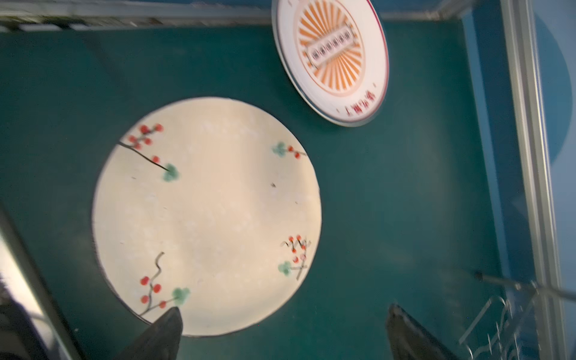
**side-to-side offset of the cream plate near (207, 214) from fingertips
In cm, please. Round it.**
7 cm left.

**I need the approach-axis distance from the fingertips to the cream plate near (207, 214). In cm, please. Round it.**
10 cm.

